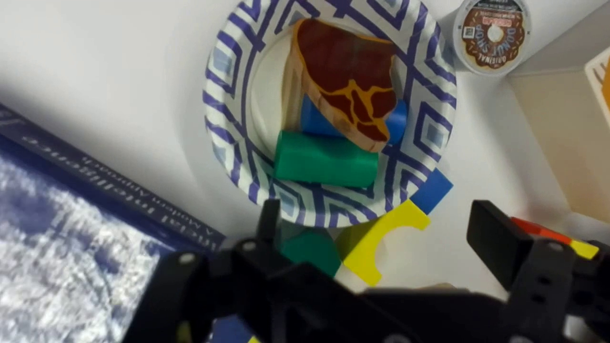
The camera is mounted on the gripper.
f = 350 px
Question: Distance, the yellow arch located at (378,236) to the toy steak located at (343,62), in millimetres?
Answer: about 115 millimetres

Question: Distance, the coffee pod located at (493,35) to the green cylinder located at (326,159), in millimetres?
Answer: about 122 millimetres

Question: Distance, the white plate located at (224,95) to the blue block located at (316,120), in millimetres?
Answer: about 56 millimetres

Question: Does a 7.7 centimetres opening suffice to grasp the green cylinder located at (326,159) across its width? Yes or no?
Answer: yes

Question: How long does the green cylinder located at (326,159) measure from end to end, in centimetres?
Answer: about 6 centimetres

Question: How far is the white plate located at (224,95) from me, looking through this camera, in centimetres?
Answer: about 20 centimetres

